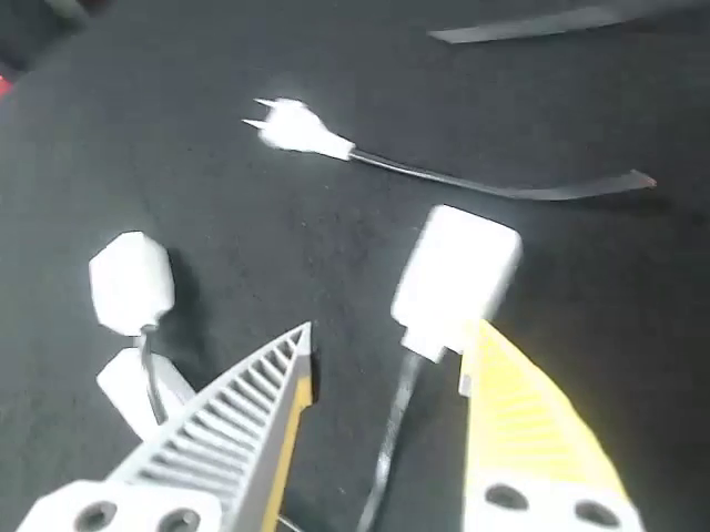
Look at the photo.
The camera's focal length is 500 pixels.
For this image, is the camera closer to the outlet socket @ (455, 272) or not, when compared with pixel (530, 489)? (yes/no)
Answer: no
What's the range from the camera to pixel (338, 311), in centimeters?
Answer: 21.9 centimeters
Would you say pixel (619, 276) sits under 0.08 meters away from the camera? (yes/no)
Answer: no
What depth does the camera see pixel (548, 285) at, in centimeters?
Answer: 19.1 centimeters
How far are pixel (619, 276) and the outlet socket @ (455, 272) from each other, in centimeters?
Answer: 5.9 centimeters
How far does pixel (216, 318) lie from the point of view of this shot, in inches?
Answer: 9.5 inches
